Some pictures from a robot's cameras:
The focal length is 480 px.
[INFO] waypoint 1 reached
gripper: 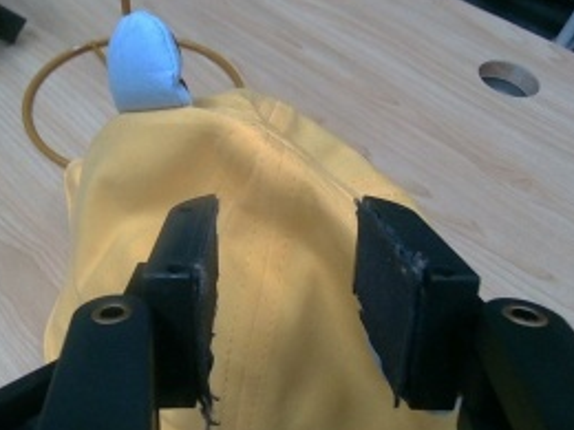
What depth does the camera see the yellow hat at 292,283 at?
6.0 inches

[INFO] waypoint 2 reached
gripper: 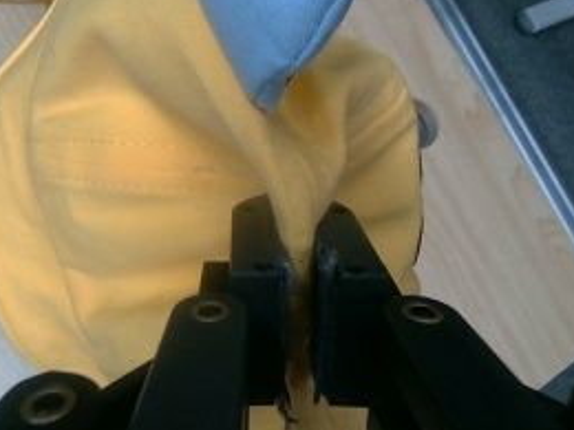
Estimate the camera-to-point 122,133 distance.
4.2 inches

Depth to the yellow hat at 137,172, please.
4.2 inches

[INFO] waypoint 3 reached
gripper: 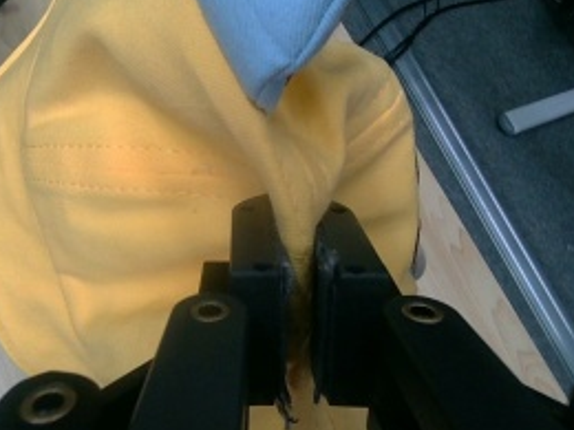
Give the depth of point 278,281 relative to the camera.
3.1 inches

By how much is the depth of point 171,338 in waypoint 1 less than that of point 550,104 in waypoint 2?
49.3 inches

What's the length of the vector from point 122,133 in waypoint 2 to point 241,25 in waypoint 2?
1.8 inches

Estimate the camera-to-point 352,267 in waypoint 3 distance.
3.2 inches

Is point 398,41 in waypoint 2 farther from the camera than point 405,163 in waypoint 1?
yes

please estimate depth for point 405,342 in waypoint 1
3.2 inches

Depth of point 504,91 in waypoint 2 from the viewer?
50.8 inches

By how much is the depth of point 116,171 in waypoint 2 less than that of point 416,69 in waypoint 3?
51.9 inches

